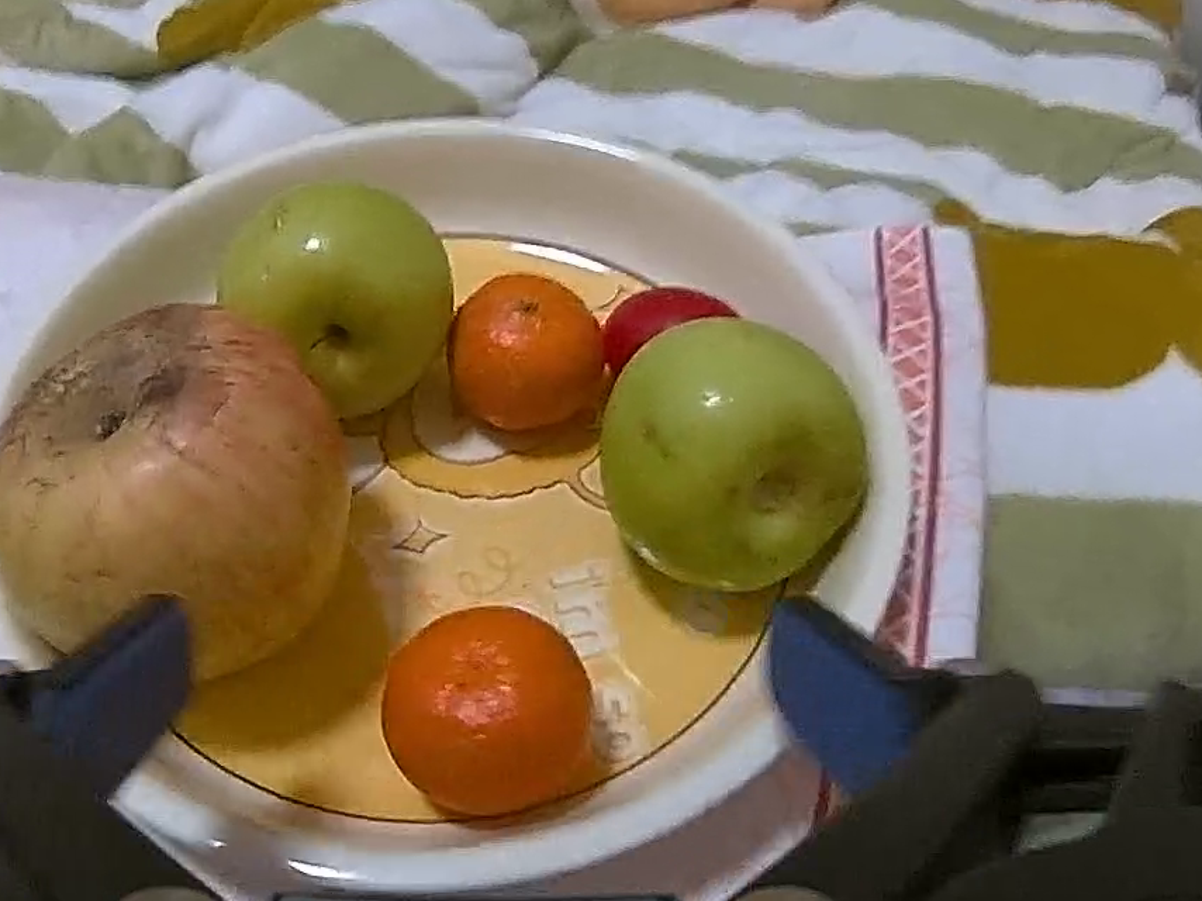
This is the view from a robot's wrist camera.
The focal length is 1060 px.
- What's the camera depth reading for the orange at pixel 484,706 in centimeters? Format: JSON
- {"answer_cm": 16.9}
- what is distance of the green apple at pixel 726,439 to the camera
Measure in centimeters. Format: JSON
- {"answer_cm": 18.7}
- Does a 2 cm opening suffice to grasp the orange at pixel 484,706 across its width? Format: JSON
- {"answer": false}
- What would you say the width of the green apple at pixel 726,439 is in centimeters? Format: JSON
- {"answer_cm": 5.1}
